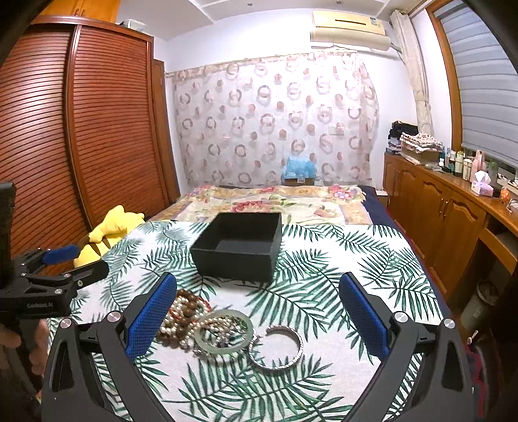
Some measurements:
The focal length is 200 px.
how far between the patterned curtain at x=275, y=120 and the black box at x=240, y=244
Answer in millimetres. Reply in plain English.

Straight-line distance, the patterned curtain at x=275, y=120 to the black box at x=240, y=244: 1911 mm.

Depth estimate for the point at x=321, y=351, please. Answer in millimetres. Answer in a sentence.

The estimated depth of the point at x=321, y=351 from the camera is 181 mm.

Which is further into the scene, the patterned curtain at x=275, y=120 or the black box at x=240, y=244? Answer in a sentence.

Of the two, the patterned curtain at x=275, y=120 and the black box at x=240, y=244, the farther is the patterned curtain.

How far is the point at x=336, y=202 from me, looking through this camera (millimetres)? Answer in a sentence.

The depth of the point at x=336, y=202 is 1256 mm.

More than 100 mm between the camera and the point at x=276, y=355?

yes

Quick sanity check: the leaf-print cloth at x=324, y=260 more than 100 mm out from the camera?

yes

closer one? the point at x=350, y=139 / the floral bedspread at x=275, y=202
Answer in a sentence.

Weighing the point at x=350, y=139 against the floral bedspread at x=275, y=202 for camera distance, the nearer is the floral bedspread at x=275, y=202.

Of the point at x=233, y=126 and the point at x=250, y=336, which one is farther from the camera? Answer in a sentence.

Checking the point at x=250, y=336 against the point at x=233, y=126, the farther from the camera turns out to be the point at x=233, y=126.

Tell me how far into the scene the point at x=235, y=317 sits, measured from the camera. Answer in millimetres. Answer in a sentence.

The distance from the camera to the point at x=235, y=317 comes out to 231 mm.

